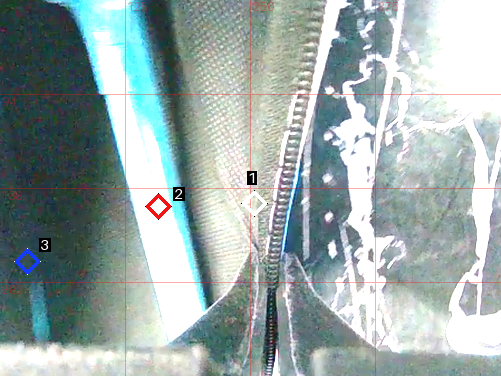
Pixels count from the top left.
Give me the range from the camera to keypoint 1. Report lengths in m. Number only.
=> 0.143
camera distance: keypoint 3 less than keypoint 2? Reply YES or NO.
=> NO
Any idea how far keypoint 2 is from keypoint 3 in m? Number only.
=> 0.077
